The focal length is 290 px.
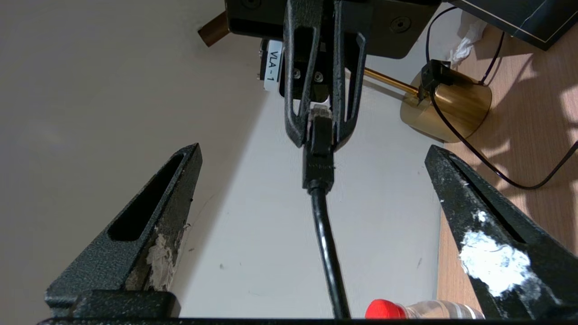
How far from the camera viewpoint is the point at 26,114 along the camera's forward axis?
1.439ft

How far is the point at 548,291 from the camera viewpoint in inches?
2.71

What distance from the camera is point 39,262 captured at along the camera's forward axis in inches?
14.86

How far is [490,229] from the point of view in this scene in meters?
0.09

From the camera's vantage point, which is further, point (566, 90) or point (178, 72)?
point (178, 72)

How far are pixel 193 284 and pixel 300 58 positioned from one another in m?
0.38

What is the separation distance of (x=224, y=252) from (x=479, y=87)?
546 mm

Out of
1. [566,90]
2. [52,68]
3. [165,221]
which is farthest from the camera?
[52,68]

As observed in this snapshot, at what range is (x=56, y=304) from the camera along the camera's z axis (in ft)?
0.22

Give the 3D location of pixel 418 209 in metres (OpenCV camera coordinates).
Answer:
(0.254, 0.082, 0.556)

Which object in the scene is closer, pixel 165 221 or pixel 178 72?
pixel 165 221

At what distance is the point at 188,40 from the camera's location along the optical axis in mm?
563

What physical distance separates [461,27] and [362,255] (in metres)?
0.60

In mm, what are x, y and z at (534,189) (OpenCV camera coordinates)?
(331, 31, 381)

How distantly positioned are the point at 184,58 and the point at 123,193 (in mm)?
273

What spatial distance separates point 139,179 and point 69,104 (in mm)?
168

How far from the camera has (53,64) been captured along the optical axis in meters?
0.48

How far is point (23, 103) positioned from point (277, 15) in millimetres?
482

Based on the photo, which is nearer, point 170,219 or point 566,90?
point 170,219

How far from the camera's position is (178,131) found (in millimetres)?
491

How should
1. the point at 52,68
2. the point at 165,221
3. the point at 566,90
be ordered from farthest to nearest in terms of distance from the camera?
the point at 52,68 > the point at 566,90 > the point at 165,221

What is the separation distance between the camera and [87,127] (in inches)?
17.88

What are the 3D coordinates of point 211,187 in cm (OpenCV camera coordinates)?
(-12.1, 3.3, 47.2)
